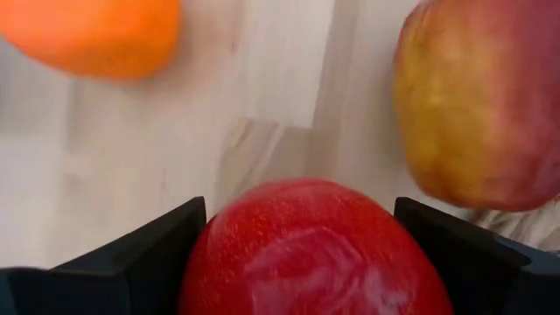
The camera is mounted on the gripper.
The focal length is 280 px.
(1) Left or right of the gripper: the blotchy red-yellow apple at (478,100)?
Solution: Right.
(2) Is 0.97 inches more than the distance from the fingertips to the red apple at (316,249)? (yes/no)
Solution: No
